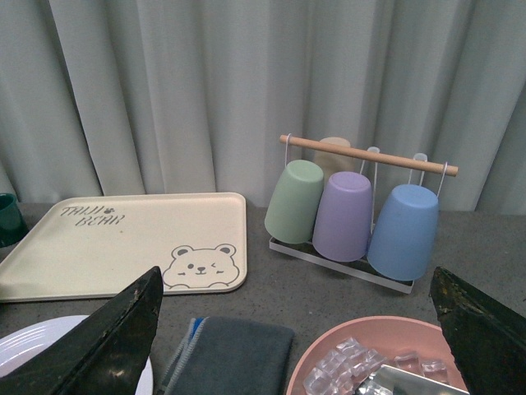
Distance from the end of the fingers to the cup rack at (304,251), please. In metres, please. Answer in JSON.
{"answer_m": 0.427}
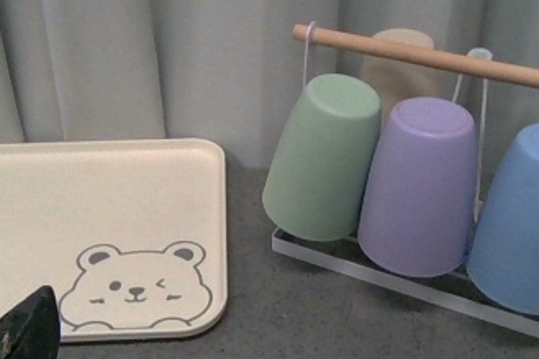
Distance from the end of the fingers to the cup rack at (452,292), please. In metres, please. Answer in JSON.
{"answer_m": 0.413}
